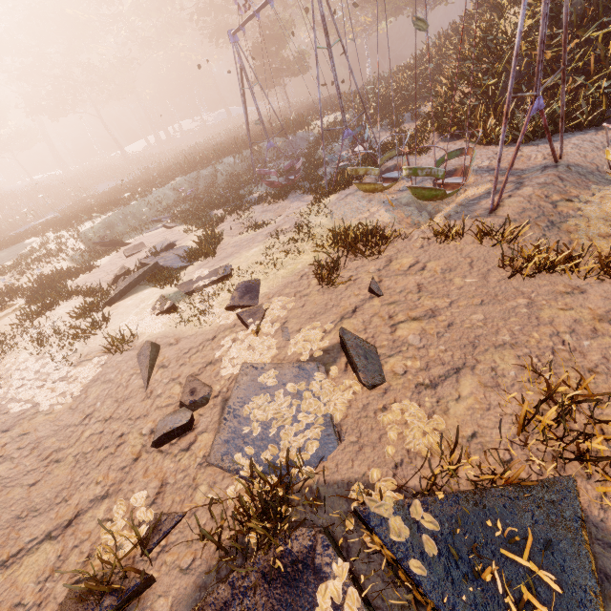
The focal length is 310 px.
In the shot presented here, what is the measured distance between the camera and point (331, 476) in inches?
132

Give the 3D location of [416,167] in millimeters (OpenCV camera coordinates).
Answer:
(2629, -3261, 7223)

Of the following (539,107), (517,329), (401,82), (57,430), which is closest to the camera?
(517,329)

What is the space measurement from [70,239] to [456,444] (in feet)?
65.6

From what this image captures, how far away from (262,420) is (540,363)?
3.53 metres

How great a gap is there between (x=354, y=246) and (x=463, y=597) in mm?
5938

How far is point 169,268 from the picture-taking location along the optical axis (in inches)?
380

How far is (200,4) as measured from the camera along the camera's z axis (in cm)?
5584

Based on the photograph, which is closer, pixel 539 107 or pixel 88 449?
pixel 88 449

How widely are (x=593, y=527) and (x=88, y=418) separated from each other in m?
6.91

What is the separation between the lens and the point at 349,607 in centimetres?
232

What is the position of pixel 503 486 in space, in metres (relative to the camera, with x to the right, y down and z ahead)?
(1.66, 1.52, 2.57)

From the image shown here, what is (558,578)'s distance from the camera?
7.13 ft

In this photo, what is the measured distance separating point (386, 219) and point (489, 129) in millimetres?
5572

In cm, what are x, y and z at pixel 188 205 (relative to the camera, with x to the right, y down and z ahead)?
(-680, -580, 1777)

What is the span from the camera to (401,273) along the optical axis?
19.7 ft

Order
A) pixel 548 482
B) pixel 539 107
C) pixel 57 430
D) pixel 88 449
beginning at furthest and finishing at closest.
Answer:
pixel 539 107 > pixel 57 430 > pixel 88 449 > pixel 548 482

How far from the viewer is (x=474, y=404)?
11.5 ft

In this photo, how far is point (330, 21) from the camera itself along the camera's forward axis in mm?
45438

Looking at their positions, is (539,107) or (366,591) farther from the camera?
(539,107)

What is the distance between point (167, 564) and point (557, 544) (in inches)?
140

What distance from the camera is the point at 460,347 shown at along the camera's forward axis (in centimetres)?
418
